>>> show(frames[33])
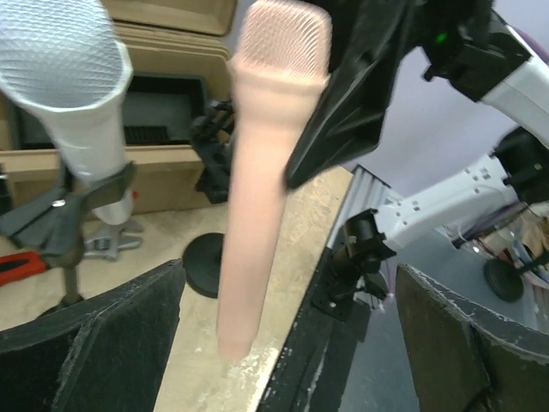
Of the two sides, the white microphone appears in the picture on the left.
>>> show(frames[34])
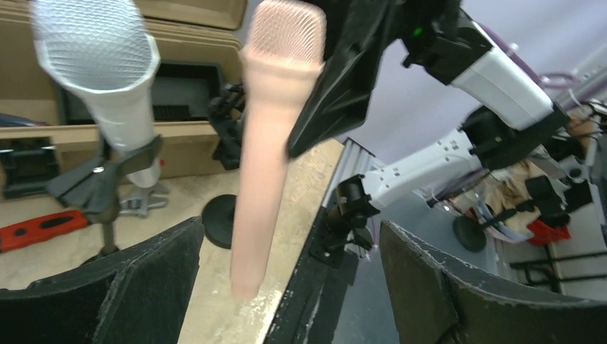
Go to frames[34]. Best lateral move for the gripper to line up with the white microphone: left.
